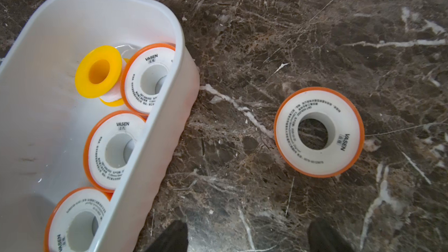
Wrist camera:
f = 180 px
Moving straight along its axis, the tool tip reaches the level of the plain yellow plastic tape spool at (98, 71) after 13.9 centimetres.
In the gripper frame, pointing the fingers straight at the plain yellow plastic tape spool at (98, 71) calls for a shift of 16.8 centimetres left and 5.0 centimetres up.
